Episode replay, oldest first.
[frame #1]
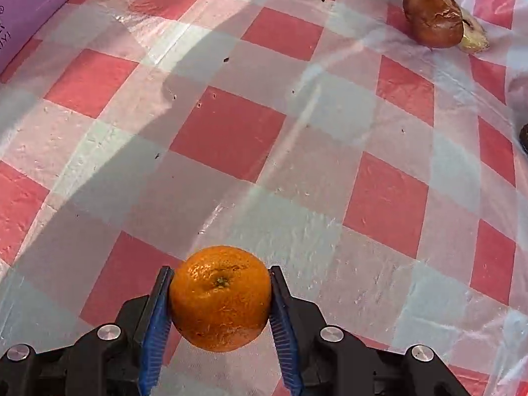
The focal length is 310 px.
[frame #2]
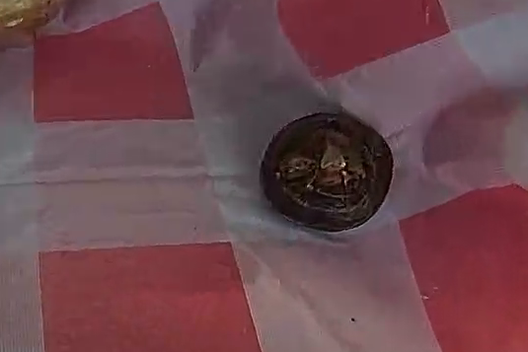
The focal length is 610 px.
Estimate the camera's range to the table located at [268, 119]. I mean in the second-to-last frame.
19.1cm
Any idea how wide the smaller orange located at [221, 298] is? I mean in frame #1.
3.4cm
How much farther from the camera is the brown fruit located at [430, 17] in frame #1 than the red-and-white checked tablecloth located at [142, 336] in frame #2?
3.2cm
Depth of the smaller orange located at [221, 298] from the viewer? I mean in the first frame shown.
9.2cm
